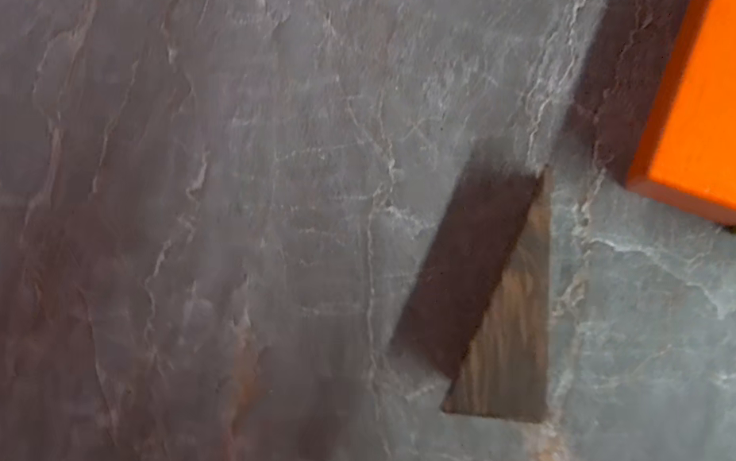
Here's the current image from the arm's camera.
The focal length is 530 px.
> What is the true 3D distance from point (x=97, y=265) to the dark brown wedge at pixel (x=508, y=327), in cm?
15.0
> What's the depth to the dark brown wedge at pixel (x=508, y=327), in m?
0.131
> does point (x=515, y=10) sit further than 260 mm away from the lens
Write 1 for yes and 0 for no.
0
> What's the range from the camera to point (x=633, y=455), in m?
0.150
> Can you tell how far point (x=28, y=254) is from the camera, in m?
0.209
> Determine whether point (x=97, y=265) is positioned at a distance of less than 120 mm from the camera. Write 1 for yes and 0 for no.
0
